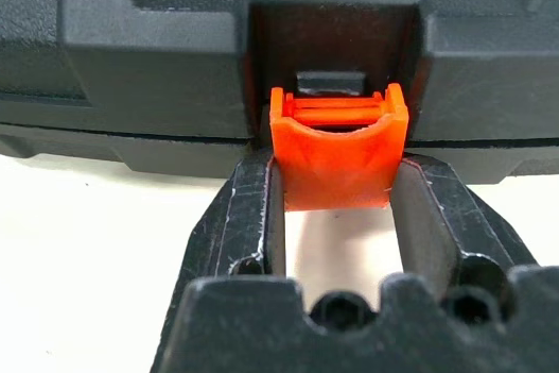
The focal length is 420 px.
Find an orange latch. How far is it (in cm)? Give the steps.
Pixel: (333, 170)
Edge pixels: (273, 149), (403, 145)
Span in the image = √((403 − 273)² + (149 − 145)²) = 130 px
Actual span ≈ 2.6 cm
Distance from the camera = focal length × actual span / span in the image = 420 × 2.6 / 130 = 8.4 cm
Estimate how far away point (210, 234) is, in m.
0.066
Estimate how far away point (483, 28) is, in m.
0.076
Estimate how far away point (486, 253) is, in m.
0.062
